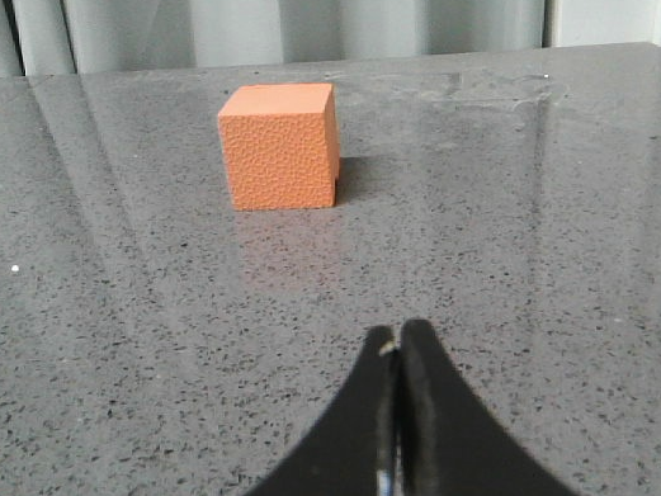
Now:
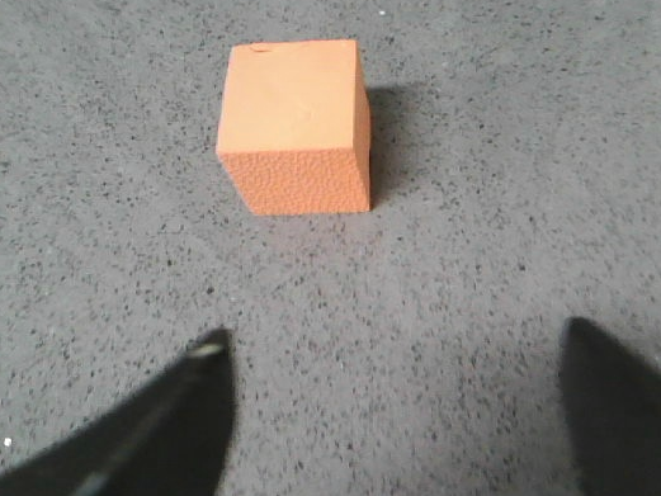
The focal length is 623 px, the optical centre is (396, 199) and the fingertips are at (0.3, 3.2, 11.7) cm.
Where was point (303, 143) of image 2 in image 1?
[285, 111]
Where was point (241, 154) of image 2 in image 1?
[236, 117]
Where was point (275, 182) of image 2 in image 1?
[258, 157]
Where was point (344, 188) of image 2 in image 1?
[313, 169]
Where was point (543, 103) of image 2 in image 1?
[478, 162]
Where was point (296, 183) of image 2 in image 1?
[274, 160]
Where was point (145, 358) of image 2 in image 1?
[113, 278]
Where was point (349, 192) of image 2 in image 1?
[317, 175]
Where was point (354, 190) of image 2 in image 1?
[321, 173]
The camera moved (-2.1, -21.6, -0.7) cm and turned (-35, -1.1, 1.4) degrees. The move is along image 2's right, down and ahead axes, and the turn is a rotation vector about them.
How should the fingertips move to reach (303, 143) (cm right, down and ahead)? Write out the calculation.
Match in image 1: (285, 111)
Lens distortion: small
With the camera's turn undone = (285, 111) rotated by (35, 1.1, -1.4) degrees = (252, -377)
Shift in y = -377 - 143 = -520 px
Pixels from centre = -377 - 199 = -576 px
Depth = (focal length * move down - pixels from centre * move ahead) / shift = (623 * (-21.6) - (-576) * (-0.7)) / (-520) = (-13456.8 - 403.2) / (-520) = -13860 / (-520) = 26.7 cm
Right of the camera = (x - centre x) * depth / focal length = (303 - 396) * 26.7 / 623 = -4.0 cm
Down from the camera = (y - centre y) * depth / focal length = (143 - 199) * 26.7 / 623 = -2.4 cm
Offset = (right, down, depth) - fingertips = (-4.0, -2.4, 26.7) - (0.3, 3.2, 11.7) = (-4.3, -5.6, 15.0) cm
Would closing now pinch that exact spot? no
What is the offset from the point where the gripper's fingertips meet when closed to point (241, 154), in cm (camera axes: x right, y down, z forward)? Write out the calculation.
Match in image 1: (236, 117)
Lens distortion: small
With the camera's turn undone = (236, 117) rotated by (35, 1.1, -1.4) degrees = (189, -363)
Shift in y = -363 - 154 = -517 px
Pixels from centre = -363 - 199 = -562 px
Depth = (focal length * move down - pixels from centre * move ahead) / shift = (623 * (-21.6) - (-562) * (-0.7)) / (-517) = (-13456.8 - 393.4) / (-517) = -13850.2 / (-517) = 26.8 cm
Right of the camera = (x - centre x) * depth / focal length = (241 - 396) * 26.8 / 623 = -6.7 cm
Down from the camera = (y - centre y) * depth / focal length = (154 - 199) * 26.8 / 623 = -1.9 cm
Offset = (right, down, depth) - fingertips = (-6.7, -1.9, 26.8) - (0.3, 3.2, 11.7) = (-7.0, -5.1, 15.1) cm
Would closing now pinch that exact spot? no
